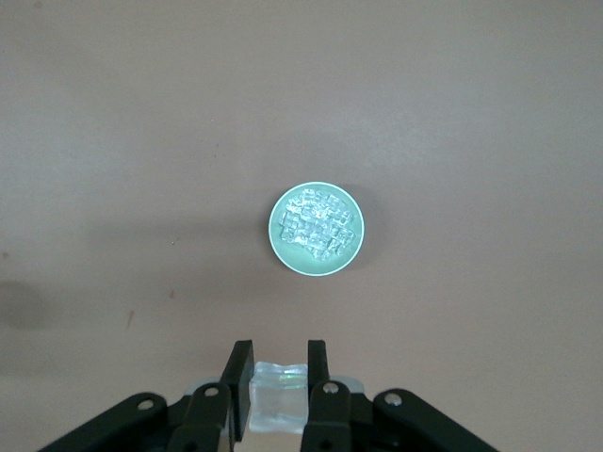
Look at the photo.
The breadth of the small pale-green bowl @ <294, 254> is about 0.138 meters.
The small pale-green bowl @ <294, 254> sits 0.546 meters from the camera.
